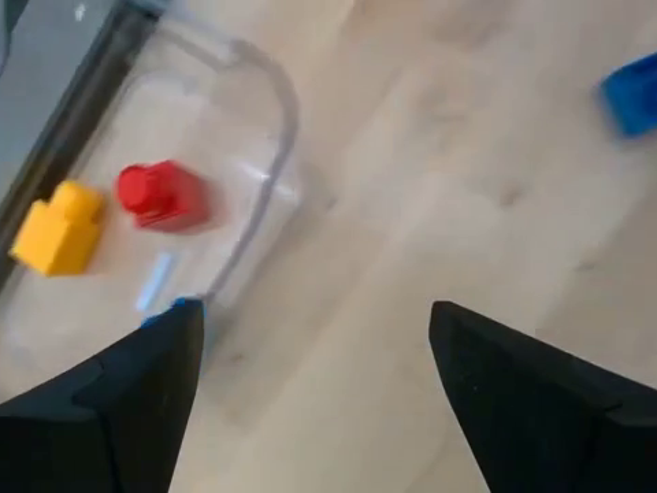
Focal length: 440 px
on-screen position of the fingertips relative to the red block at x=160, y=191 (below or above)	Below
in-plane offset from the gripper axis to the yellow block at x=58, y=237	Left: 14.4 cm, then down: 2.9 cm
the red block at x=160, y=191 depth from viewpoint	23.3 cm
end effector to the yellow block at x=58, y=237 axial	15.9 cm
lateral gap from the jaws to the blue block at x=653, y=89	Right: 16.8 cm
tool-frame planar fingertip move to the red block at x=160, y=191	Left: 7.1 cm, then up: 0.5 cm
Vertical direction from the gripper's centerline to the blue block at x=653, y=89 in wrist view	Up
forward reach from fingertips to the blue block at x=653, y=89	12.5 cm
